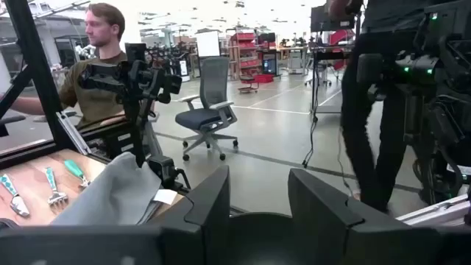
**What translation, sideways and vertical only, points the jaws at the grey napkin at pixel (112, 203) in cm?**
Left by 20.4 cm and down by 16.9 cm.

**Looking down the gripper's axis, how far ahead of the tips is the grey napkin at pixel (112, 203) in cm?**
20.9 cm.

